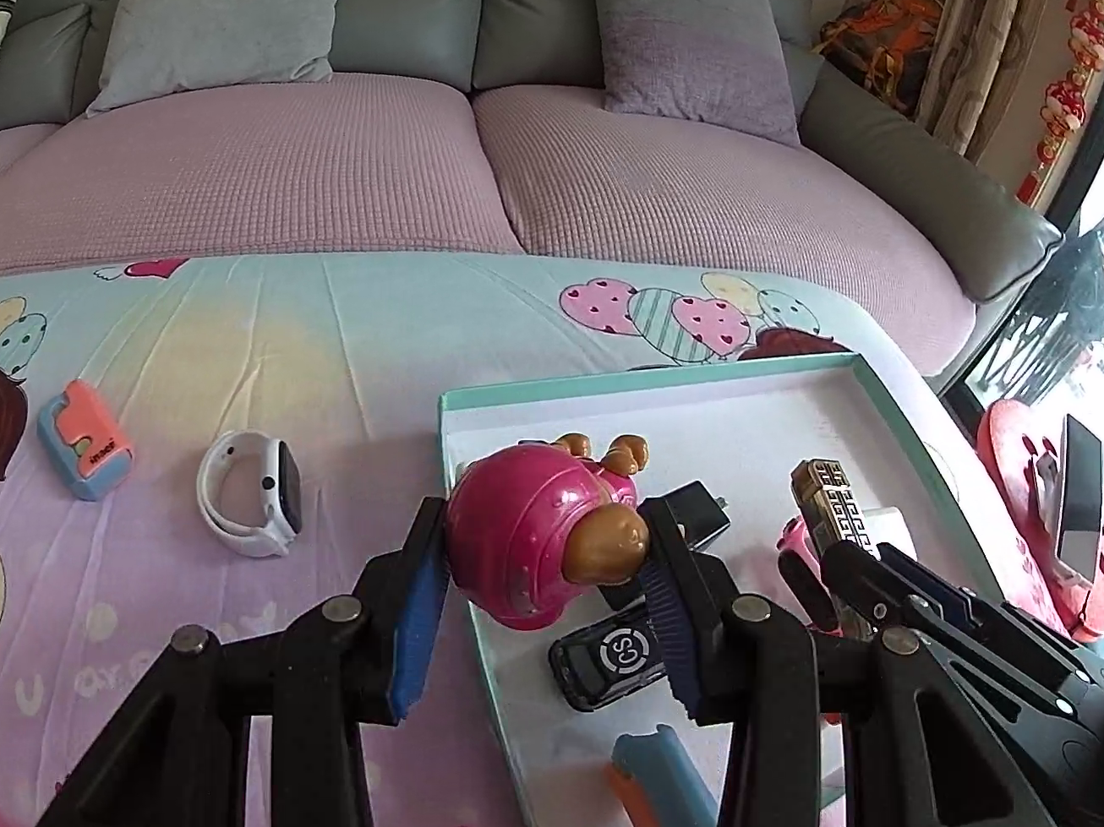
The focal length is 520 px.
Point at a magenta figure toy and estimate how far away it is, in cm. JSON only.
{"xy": [543, 524], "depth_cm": 9.7}
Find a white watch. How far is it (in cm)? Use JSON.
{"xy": [281, 486], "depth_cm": 19.2}
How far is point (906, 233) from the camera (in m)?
0.664
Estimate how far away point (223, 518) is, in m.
0.184
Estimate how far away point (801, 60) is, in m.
0.903
